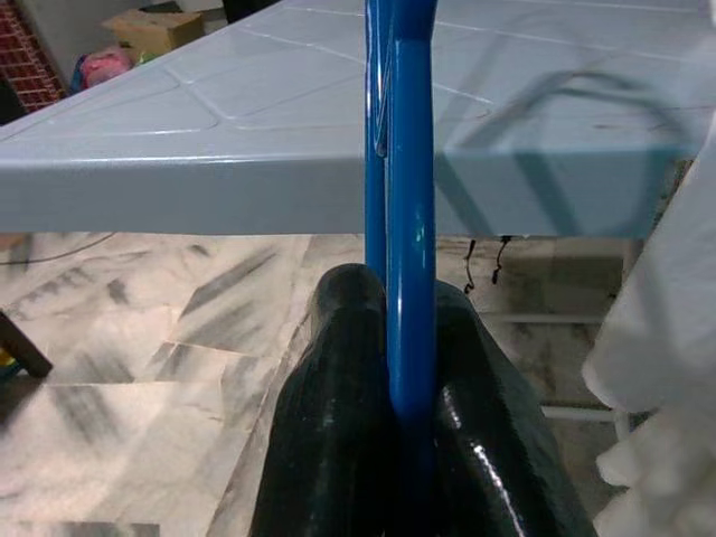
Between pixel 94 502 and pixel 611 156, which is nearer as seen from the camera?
pixel 611 156

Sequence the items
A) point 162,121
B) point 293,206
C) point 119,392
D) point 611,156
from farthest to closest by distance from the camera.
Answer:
1. point 119,392
2. point 162,121
3. point 293,206
4. point 611,156

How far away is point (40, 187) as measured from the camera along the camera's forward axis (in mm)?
255

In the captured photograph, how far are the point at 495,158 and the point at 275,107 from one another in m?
0.152

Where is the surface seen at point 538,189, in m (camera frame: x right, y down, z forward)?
(0.076, -0.033, 0.197)

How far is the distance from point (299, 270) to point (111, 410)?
0.580 metres

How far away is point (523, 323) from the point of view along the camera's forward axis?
1048mm

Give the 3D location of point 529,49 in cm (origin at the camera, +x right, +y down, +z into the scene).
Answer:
(11.7, -15.3, 31.9)

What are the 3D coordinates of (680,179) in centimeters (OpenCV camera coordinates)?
(12.6, -3.5, 18.1)

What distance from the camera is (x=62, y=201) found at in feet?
0.842

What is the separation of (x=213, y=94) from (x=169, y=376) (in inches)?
36.51

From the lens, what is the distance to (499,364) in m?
0.064

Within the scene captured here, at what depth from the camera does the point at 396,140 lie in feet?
0.218

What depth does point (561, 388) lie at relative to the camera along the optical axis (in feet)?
3.006

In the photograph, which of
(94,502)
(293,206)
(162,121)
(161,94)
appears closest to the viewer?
(293,206)

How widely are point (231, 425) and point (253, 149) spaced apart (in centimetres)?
86.7

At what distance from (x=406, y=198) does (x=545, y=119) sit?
0.187 m

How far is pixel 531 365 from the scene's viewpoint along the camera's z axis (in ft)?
3.160

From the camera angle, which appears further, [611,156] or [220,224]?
[220,224]

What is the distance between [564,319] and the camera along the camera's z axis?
100.1 centimetres

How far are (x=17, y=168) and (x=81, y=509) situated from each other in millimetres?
887

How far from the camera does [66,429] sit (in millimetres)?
1016

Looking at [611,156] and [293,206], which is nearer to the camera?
[611,156]
